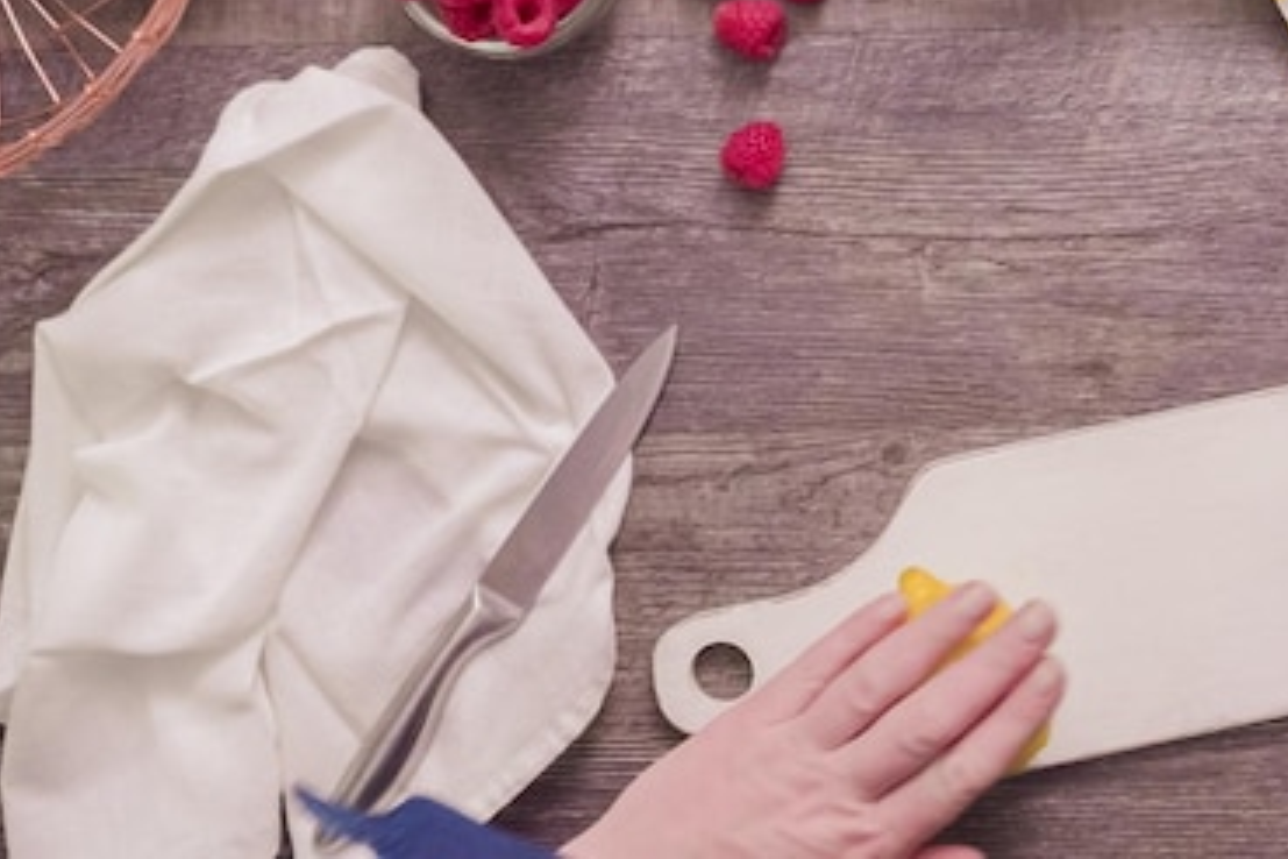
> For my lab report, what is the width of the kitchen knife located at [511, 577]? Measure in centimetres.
1.9cm.
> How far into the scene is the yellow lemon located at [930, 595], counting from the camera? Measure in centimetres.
91.6cm.
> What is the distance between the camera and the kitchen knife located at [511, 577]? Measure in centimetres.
90.9cm.
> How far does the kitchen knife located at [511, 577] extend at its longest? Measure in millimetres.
180mm.
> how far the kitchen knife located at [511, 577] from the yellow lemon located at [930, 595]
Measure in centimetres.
13.1cm.
